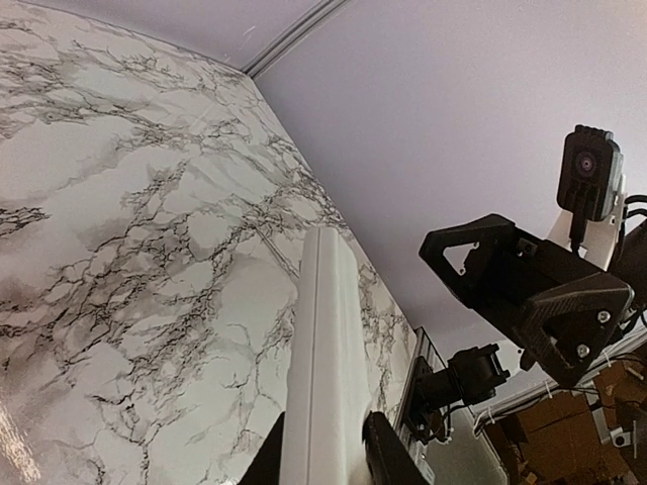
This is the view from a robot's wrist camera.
Prompt: Estimate the distance between the camera and the remote near column 320, row 344. Give it in cm. Round it.
Response: The depth is 9 centimetres.

Prompt: What's the distance between the remote near column 320, row 344 and pixel column 524, row 295? Give it in cm. Round it.
Response: roughly 17 centimetres

Prompt: By what amount is pixel column 524, row 295 deeper than pixel column 302, row 356? Give it in cm. Round it.
Response: About 11 centimetres further away.

Prompt: Pixel column 258, row 407 or pixel column 579, row 428, farther from camera?
Response: Pixel column 579, row 428, I'd say.

